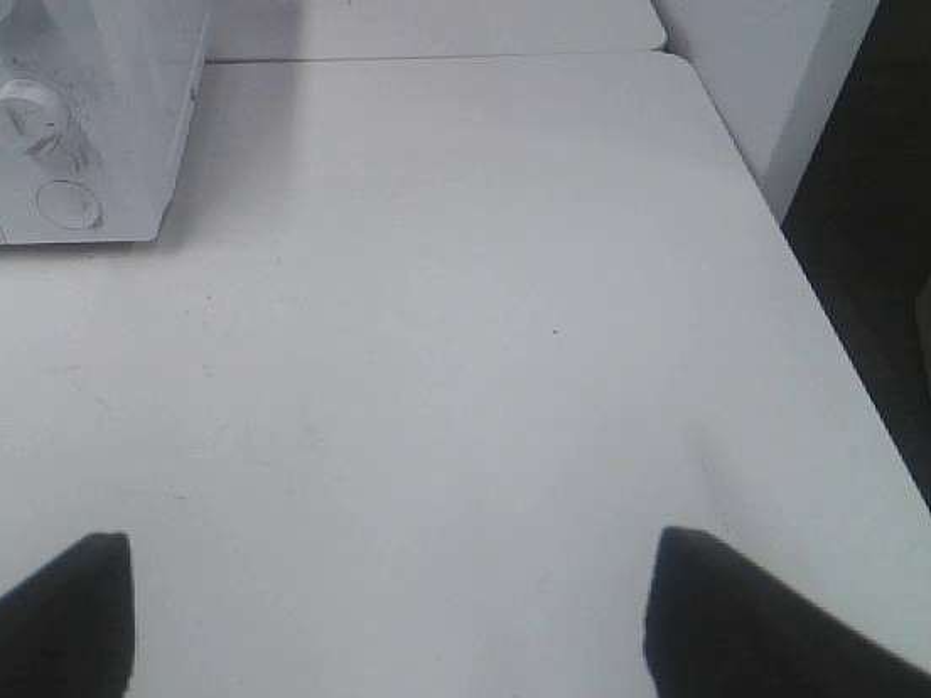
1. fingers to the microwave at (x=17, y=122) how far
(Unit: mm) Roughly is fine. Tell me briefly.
Approximately 405 millimetres.
